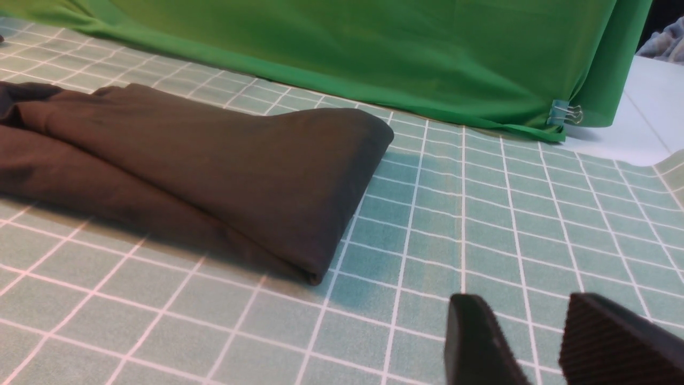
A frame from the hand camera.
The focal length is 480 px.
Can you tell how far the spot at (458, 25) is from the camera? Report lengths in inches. It's 23 inches away.
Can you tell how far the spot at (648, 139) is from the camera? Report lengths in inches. It's 24 inches away.
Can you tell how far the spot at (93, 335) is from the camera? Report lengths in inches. It's 11 inches away.
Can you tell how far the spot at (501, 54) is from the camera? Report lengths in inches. It's 23 inches away.
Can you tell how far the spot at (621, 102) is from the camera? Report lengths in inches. It's 29 inches away.
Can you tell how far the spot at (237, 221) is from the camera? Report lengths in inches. It's 13 inches away.
